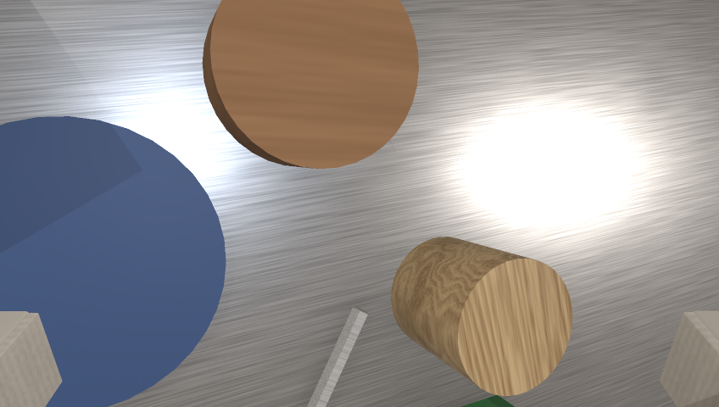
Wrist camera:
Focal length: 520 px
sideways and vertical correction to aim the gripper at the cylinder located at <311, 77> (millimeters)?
14 to the left and 22 up
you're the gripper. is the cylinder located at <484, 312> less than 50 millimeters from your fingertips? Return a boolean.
False
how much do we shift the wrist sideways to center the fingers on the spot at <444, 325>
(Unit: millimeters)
25 to the right
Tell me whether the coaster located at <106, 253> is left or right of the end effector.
left
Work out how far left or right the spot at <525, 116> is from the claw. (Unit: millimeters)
65 to the right
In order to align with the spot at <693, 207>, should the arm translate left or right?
right
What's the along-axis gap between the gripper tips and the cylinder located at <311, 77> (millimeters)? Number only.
87
